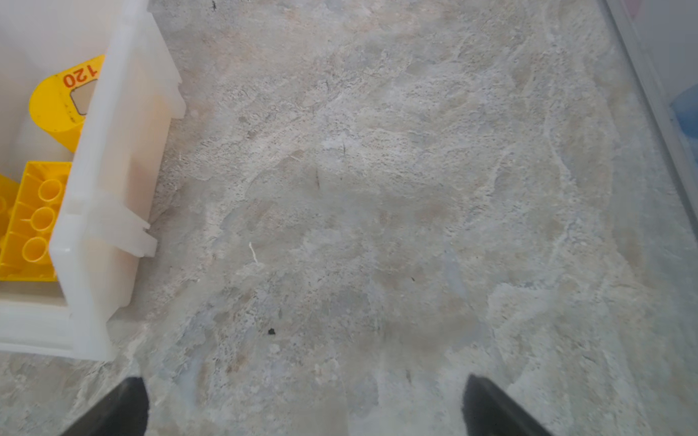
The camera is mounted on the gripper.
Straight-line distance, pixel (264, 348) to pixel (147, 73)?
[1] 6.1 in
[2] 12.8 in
1
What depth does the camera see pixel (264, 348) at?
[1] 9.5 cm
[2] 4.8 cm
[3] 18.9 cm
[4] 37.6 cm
3
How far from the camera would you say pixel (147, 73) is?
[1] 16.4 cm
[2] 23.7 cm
1
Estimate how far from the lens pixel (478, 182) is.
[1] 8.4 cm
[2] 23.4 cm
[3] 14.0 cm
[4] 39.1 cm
2
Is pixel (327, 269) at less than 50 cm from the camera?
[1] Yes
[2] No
1
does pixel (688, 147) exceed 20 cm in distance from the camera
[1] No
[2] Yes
2
